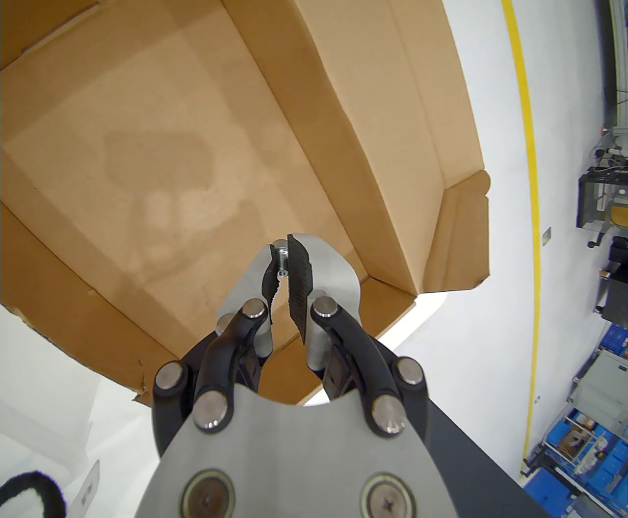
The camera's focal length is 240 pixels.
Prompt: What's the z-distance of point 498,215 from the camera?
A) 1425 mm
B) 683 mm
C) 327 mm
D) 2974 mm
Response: A) 1425 mm

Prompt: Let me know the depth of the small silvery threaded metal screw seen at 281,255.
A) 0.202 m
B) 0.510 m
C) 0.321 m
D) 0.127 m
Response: D) 0.127 m

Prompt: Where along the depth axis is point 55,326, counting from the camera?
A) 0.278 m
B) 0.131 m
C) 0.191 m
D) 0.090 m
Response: B) 0.131 m

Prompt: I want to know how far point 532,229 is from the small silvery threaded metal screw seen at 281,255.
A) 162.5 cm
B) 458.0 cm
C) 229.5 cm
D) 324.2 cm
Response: C) 229.5 cm

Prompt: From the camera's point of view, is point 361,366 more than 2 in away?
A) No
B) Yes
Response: B) Yes

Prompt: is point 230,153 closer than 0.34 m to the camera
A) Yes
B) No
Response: A) Yes

